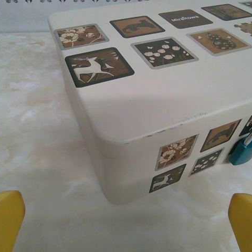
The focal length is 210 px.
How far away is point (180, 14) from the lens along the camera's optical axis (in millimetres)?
203

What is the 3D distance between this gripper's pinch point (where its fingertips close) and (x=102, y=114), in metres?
0.046

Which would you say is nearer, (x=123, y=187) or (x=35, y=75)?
(x=123, y=187)

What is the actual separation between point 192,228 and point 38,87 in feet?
0.760

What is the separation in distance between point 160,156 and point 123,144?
35mm

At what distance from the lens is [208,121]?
12.0 centimetres

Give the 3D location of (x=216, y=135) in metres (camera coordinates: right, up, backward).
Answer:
(0.061, -0.006, -0.140)

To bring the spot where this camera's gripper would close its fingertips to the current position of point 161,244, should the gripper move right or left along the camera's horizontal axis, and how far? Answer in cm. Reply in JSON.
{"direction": "right", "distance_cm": 2.4}

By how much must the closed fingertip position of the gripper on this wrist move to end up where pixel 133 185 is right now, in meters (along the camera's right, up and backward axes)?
(0.005, -0.006, -0.050)

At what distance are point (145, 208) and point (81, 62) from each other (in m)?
0.118

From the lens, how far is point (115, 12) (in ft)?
0.669

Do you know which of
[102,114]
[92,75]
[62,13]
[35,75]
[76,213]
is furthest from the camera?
[35,75]

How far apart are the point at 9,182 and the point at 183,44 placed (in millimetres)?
182

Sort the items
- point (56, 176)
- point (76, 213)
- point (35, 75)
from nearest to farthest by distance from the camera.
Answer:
point (76, 213) < point (56, 176) < point (35, 75)

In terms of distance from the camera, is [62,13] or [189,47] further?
[62,13]

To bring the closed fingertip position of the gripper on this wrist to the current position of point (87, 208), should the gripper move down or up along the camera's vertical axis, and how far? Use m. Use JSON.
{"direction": "down", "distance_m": 0.029}

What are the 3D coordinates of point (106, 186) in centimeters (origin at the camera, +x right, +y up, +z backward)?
(-1.3, -4.3, -14.5)

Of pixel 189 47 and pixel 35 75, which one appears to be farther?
pixel 35 75

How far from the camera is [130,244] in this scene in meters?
0.142

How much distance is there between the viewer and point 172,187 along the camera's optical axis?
17.2 centimetres

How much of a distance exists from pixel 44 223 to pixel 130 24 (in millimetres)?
178

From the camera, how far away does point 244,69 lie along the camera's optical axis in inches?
5.55

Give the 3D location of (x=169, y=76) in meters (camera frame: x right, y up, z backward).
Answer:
(0.028, 0.032, -0.133)

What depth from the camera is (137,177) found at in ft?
0.447

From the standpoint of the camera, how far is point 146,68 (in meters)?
0.139

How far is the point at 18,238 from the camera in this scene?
143 millimetres

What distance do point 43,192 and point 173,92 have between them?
128mm
